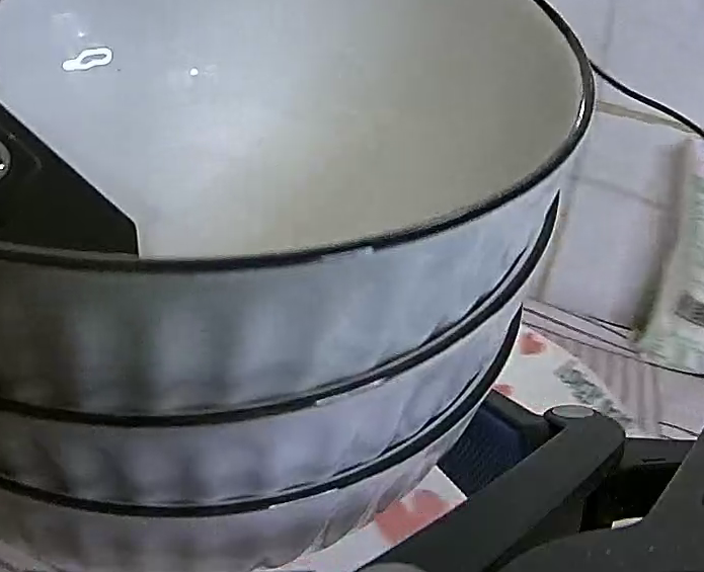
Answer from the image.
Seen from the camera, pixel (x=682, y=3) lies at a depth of 37.8cm.
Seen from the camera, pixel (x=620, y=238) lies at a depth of 45.9cm.
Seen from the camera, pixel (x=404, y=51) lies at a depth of 12.8cm.
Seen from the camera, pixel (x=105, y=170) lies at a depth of 13.9cm.
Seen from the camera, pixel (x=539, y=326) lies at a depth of 44.9cm.
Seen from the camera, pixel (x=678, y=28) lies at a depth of 38.6cm.
